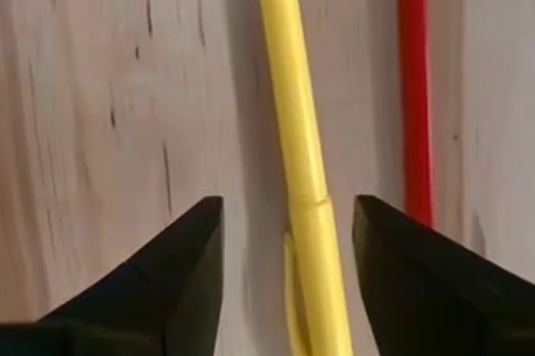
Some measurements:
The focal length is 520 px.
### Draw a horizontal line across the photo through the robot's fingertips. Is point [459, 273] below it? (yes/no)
yes

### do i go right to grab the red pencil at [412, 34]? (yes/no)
yes

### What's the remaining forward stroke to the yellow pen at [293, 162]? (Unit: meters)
0.026

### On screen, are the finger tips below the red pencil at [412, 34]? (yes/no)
yes

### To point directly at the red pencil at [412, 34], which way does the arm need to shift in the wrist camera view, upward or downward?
up

